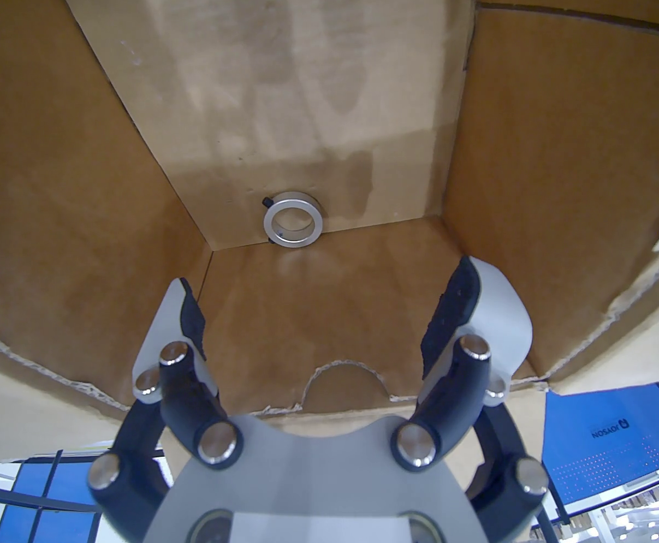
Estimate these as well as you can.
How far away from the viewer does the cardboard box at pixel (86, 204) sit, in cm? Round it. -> approximately 13 centimetres
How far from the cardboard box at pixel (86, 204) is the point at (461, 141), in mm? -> approximately 233 millimetres
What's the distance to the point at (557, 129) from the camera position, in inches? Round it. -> approximately 4 inches
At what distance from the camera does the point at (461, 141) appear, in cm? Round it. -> approximately 18 centimetres
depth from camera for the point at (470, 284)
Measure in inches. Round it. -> approximately 3 inches
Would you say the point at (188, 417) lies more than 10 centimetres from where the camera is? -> no
